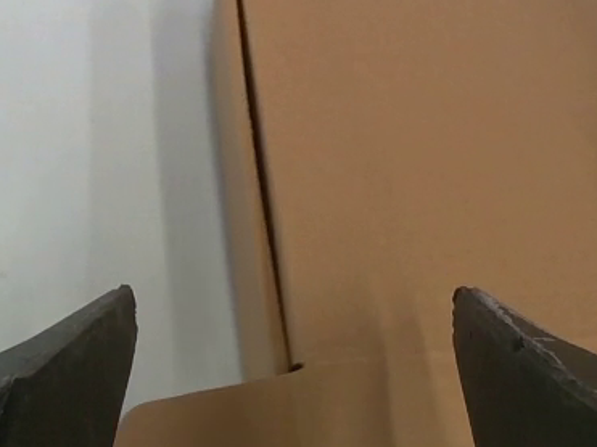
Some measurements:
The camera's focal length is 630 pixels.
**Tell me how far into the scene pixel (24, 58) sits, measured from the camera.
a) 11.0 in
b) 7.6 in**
a

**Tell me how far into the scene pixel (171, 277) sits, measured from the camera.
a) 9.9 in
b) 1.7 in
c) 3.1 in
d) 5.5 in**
a

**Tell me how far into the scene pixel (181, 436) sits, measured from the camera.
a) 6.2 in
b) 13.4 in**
a

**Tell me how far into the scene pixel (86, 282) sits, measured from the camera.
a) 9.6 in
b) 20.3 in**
a

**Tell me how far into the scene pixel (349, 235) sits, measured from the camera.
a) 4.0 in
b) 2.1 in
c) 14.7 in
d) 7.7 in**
d

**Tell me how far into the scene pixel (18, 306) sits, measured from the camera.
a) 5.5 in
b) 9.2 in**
b

